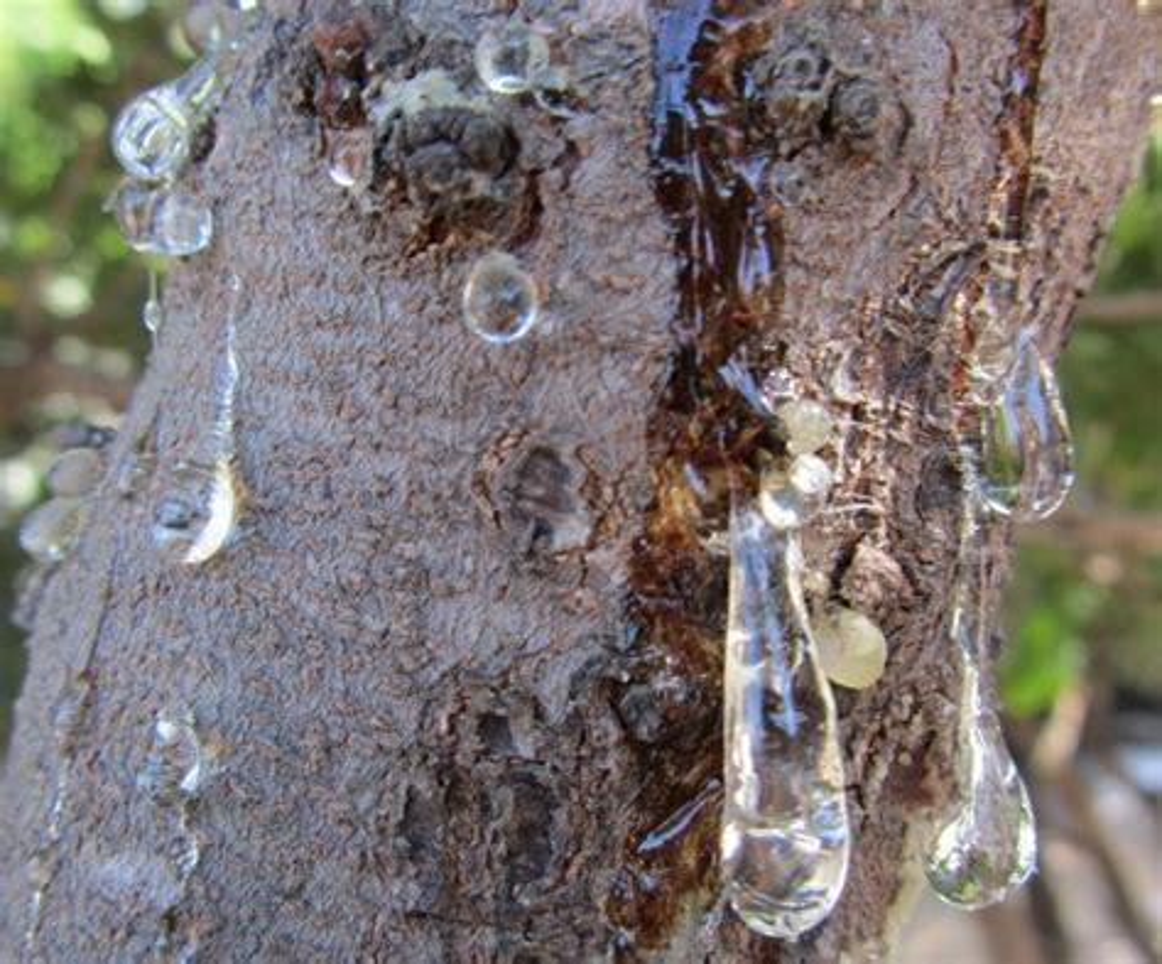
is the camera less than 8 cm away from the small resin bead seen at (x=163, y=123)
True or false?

False.

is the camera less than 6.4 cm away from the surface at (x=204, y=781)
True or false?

False.

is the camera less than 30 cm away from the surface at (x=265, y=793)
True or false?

True.

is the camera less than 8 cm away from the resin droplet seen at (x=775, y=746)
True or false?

False.

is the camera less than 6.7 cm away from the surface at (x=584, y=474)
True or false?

False.

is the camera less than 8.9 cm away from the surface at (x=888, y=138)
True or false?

False.

